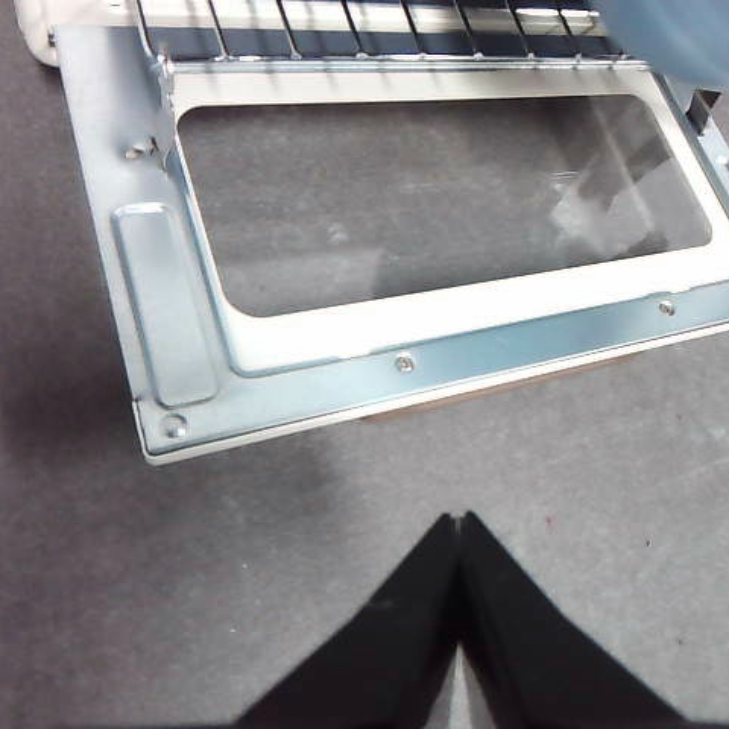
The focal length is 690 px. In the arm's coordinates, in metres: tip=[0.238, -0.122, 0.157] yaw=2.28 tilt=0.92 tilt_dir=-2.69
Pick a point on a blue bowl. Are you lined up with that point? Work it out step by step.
Blue bowl: pixel (713, 44)
Spot straight below the gripper: (337, 644)
Gap right in the picture ≈ 0.089 m
Gap up in the picture ≈ 0.173 m
Picture right, in the arm's axes = (cos(yaw), sin(yaw)) = (cos(2.28), sin(2.28)) = (-0.651, 0.759)
Picture up, in the arm's axes = (-sin(yaw), cos(yaw)) = (-0.759, -0.651)
Move = gap right · picture right + gap up · picture up = 0.089 · (-0.651, 0.759) + 0.173 · (-0.759, -0.651) = (-0.189, -0.045) m
New position = tip + move = (0.238, -0.122) + (-0.189, -0.045) = (0.049, -0.167) m
Length of the move = √((-0.189)² + (-0.045)²) = 0.194 m
Lined up (within 0.02 m)? 0.194 ≥ 0.02, so no
